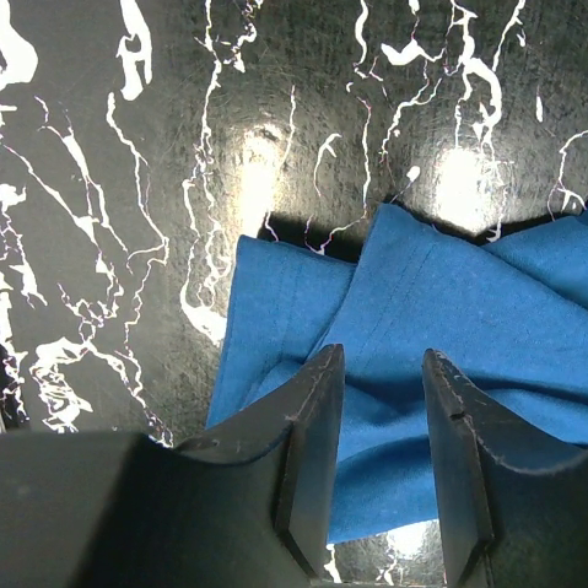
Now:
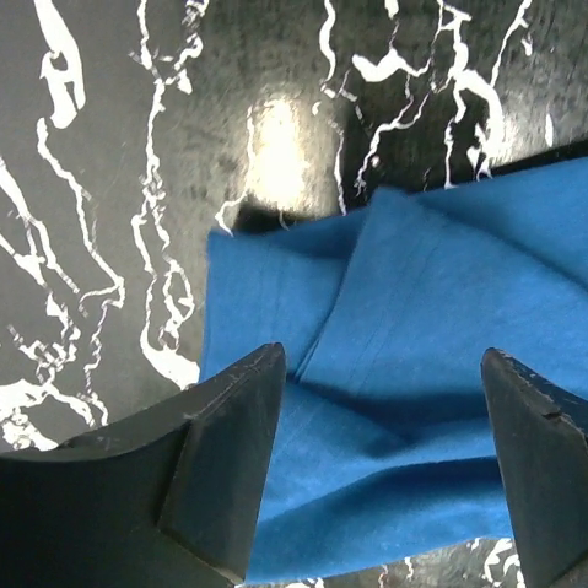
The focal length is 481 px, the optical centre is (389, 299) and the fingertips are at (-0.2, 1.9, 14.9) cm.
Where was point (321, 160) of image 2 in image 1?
[352, 131]
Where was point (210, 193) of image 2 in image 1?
[254, 159]
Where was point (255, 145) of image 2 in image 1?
[296, 118]
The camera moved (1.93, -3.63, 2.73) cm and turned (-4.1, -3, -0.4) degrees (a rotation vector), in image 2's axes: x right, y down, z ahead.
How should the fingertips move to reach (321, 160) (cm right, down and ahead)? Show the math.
In image 1: (352, 131)
Lens distortion: small
Without the rotation = (352, 131) rotated by (4.1, 3, 0.4) degrees = (378, 92)
Disparity in y = 92 − 160 = -68 px
Pixels from centre = 92 − 299 = -207 px
Depth = (focal length × move down − pixels from centre × move ahead) / disparity = (481 × (-3.63) − (-207) × 2.73) / (-68) = (-1746.03 − (-565.11)) / (-68) = -1180.92 / (-68) = 17.4 cm
Right of the camera = (x − centre x) × depth / focal length = (321 − 389) × 17.4 / 481 = -2.5 cm
Down from the camera = (y − centre y) × depth / focal length = (160 − 299) × 17.4 / 481 = -5.0 cm
From the fingertips = (right, down, depth) − fingertips = (-2.5, -5.0, 17.4) − (-0.2, 1.9, 14.9) = (-2.3, -6.9, 2.5) cm
Between the fingers? no
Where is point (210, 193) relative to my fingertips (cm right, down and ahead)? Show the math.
In image 1: (254, 159)
Lens distortion: small
Without the rotation = (254, 159) rotated by (4.1, 3, 0.4) degrees = (279, 122)
Disparity in y = 122 − 193 = -71 px
Pixels from centre = 122 − 299 = -177 px
Depth = (focal length × move down − pixels from centre × move ahead) / disparity = (481 × (-3.63) − (-177) × 2.73) / (-71) = (-1746.03 − (-483.21)) / (-71) = -1262.82 / (-71) = 17.8 cm
Right of the camera = (x − centre x) × depth / focal length = (210 − 389) × 17.8 / 481 = -6.6 cm
Down from the camera = (y − centre y) × depth / focal length = (193 − 299) × 17.8 / 481 = -3.9 cm
From the fingertips = (right, down, depth) − fingertips = (-6.6, -3.9, 17.8) − (-0.2, 1.9, 14.9) = (-6.4, -5.8, 2.9) cm
Between the fingers? no
